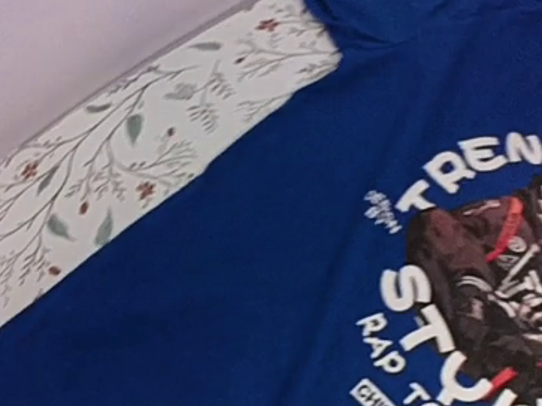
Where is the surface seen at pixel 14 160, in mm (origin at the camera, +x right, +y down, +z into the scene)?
(-214, -38, 389)

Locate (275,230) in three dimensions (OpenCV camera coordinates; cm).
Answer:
(0.3, 1.8, 32.7)

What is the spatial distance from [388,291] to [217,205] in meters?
0.127

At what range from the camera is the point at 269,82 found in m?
0.396

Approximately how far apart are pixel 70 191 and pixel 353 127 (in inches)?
8.44

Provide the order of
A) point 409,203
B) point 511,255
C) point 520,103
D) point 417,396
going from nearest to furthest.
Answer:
point 417,396 → point 511,255 → point 409,203 → point 520,103

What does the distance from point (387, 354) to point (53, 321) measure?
0.215m

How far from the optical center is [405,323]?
0.944 feet

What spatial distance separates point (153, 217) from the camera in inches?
13.49

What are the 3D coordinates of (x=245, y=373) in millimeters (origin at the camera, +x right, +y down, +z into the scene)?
(-14, 98, 282)

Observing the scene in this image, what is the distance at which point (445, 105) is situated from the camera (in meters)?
0.363

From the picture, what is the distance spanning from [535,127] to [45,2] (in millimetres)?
382

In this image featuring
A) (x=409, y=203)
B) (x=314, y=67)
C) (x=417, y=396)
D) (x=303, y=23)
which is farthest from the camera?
(x=303, y=23)

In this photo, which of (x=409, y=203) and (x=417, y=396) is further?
(x=409, y=203)

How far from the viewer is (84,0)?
0.366 m

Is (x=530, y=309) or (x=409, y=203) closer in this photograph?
(x=530, y=309)

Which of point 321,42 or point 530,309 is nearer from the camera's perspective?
point 530,309

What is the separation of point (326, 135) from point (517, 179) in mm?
139

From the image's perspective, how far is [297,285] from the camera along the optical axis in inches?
12.06

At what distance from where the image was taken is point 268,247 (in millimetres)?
322

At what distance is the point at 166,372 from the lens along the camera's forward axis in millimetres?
287

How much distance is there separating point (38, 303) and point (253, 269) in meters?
0.151

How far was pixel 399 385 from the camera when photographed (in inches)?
10.61
